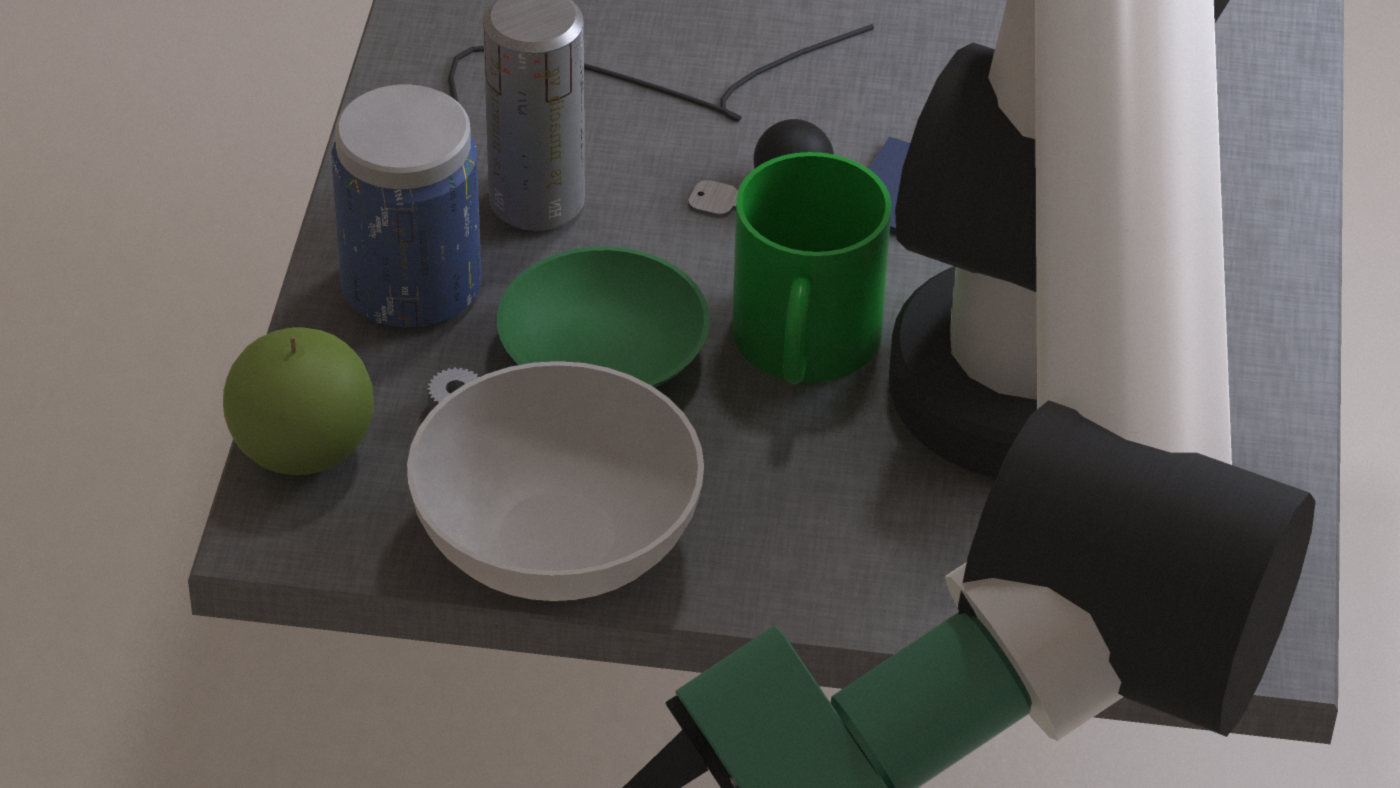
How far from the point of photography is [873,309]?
1856mm

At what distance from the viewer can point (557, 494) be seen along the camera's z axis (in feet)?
5.917

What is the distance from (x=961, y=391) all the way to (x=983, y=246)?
0.350ft

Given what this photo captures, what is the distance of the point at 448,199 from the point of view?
1.833 m

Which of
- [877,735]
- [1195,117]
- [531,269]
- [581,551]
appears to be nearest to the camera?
[877,735]

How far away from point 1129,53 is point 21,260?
1430 mm

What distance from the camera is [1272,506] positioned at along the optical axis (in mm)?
1457

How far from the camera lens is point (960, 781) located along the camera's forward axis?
246.5cm

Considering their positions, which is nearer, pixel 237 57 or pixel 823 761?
pixel 823 761

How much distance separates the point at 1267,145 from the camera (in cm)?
201.2

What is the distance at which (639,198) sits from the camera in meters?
1.971

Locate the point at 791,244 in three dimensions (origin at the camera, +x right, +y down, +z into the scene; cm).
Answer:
(4.9, -8.0, 190.4)

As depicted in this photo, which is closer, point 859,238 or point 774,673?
point 774,673

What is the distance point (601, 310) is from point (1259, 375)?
35.2 centimetres

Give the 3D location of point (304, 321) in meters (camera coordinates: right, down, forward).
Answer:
(-0.212, -0.039, 1.896)

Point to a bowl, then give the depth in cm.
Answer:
[555, 478], 181.0 cm

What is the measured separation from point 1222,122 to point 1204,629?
64.3cm

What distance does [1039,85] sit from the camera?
1.631 metres
